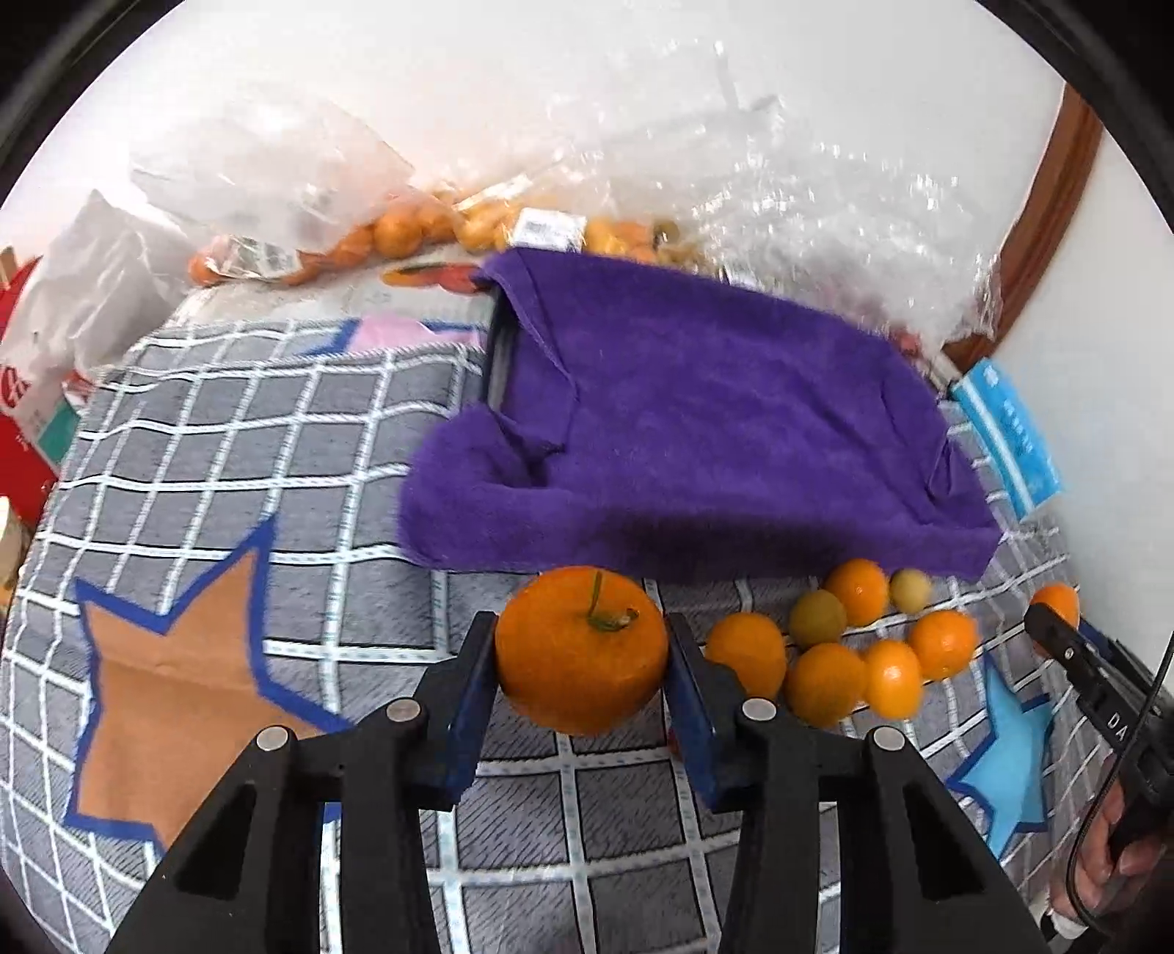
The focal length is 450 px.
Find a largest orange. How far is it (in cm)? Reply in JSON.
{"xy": [580, 641], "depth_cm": 9.3}
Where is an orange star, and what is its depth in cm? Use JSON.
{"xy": [221, 693], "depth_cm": 11.7}
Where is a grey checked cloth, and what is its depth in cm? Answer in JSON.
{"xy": [585, 846], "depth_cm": 11.7}
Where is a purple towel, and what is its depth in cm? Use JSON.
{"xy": [682, 428], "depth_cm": 23.1}
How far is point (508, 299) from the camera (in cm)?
22.9
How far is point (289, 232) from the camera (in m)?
0.21
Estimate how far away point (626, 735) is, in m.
0.14
